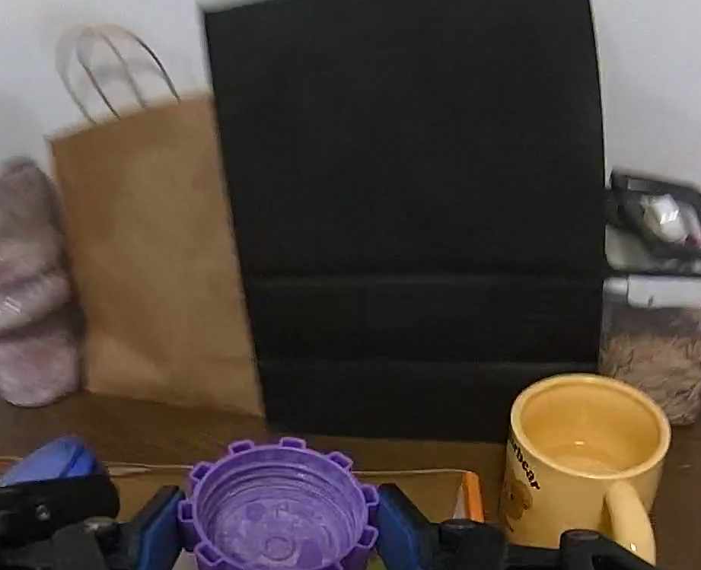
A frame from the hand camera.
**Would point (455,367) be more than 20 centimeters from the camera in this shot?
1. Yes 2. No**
1

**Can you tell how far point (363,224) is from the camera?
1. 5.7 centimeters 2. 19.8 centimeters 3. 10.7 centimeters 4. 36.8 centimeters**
4

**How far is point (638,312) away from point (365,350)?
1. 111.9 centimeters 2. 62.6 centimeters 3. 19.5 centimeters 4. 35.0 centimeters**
3

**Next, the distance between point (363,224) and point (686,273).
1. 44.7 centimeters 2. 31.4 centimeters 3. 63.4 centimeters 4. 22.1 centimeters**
4

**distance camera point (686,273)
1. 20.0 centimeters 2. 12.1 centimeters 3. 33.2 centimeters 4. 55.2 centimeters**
3

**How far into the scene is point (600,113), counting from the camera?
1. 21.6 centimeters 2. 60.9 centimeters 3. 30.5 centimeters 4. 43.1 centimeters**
3

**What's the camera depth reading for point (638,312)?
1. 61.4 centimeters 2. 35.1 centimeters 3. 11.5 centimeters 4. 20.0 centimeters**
2

